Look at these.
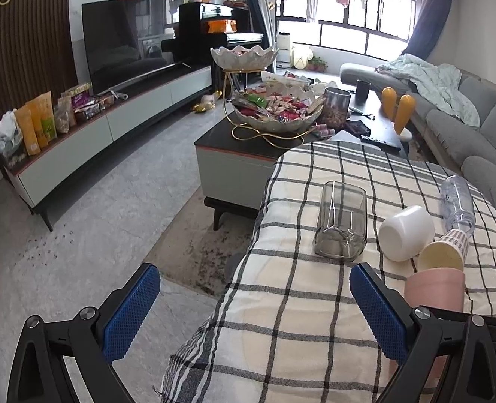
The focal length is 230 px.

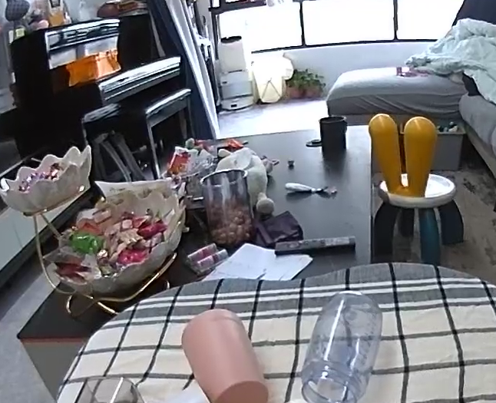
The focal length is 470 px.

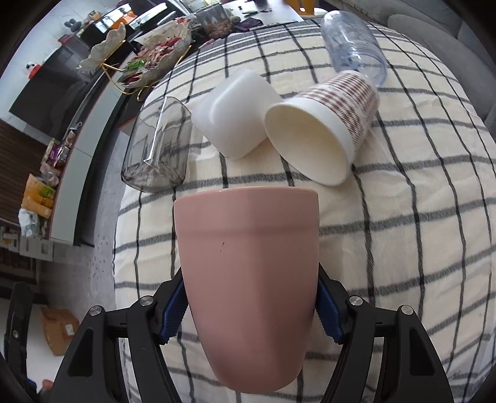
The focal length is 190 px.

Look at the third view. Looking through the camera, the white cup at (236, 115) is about 13.5 cm away.
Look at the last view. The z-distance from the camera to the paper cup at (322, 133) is 10.1 cm.
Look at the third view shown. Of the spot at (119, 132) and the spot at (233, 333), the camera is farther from the spot at (119, 132).
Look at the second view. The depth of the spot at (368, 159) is 139.9 cm.
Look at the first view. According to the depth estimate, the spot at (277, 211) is 33.8 cm from the camera.
